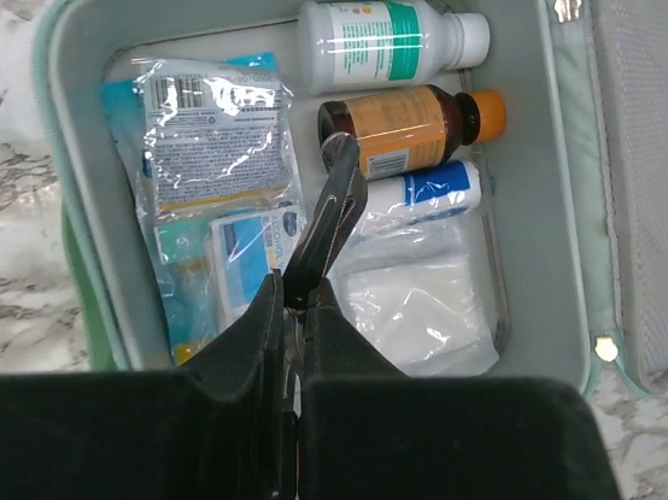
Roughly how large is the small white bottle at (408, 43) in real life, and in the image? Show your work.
True span ≈ 10.1 cm
Edge pixels: (299, 48), (489, 41)
Span in the image = √((489 − 299)² + (48 − 41)²) = 190 px
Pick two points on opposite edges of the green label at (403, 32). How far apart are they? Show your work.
True span ≈ 3.6 cm
Edge pixels: (402, 4), (406, 79)
Span in the image = √((406 − 402)² + (79 − 4)²) = 75 px
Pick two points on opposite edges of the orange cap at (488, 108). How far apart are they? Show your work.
True span ≈ 2.7 cm
Edge pixels: (486, 90), (492, 139)
Span in the image = √((492 − 486)² + (139 − 90)²) = 49 px
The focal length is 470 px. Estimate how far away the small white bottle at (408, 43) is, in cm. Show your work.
Depth = focal length × true span ÷ span in the image = 470 × 10.1 ÷ 190 = 25.0 cm
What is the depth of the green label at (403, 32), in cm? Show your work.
Depth = focal length × true span ÷ span in the image = 470 × 3.6 ÷ 75 = 22.6 cm
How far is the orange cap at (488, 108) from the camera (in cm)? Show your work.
Depth = focal length × true span ÷ span in the image = 470 × 2.7 ÷ 49 = 25.9 cm
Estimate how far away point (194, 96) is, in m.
0.228
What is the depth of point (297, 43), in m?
0.274
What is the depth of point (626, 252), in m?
0.230
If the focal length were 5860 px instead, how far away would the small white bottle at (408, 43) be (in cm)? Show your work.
Depth = focal length × true span ÷ span in the image = 5860 × 10.1 ÷ 190 = 311.5 cm
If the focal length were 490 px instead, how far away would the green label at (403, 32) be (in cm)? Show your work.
Depth = focal length × true span ÷ span in the image = 490 × 3.6 ÷ 75 = 23.5 cm
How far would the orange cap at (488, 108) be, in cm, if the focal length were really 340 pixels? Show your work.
Depth = focal length × true span ÷ span in the image = 340 × 2.7 ÷ 49 = 18.7 cm
